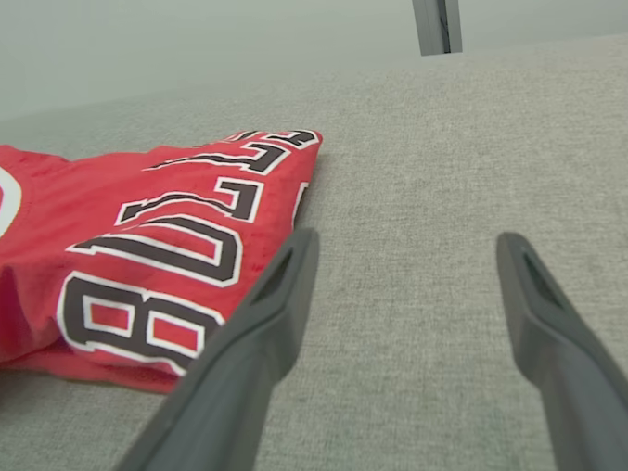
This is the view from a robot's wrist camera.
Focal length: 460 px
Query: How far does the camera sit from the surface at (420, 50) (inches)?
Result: 25.7
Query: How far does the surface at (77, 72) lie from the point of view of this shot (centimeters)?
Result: 88.9
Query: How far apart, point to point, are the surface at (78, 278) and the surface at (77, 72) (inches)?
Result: 33.4
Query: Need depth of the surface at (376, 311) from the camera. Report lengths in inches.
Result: 6.9
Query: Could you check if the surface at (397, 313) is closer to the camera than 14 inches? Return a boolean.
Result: True
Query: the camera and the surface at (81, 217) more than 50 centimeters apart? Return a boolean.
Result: False
